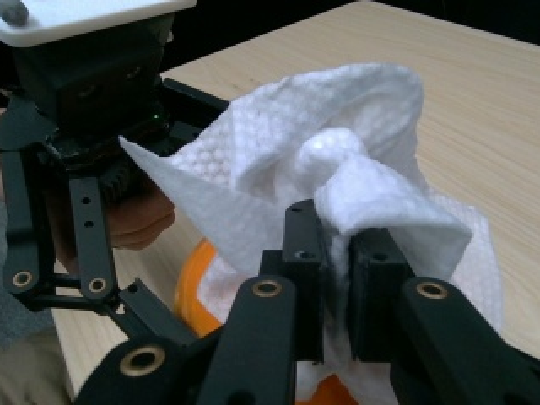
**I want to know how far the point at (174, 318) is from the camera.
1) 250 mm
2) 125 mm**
2) 125 mm

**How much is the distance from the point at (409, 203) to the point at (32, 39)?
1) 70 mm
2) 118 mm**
2) 118 mm

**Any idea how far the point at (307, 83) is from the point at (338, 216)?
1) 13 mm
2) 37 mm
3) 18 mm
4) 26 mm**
2) 37 mm

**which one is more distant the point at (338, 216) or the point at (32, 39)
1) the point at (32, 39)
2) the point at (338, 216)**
1) the point at (32, 39)

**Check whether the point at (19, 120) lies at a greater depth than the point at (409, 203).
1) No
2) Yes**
2) Yes

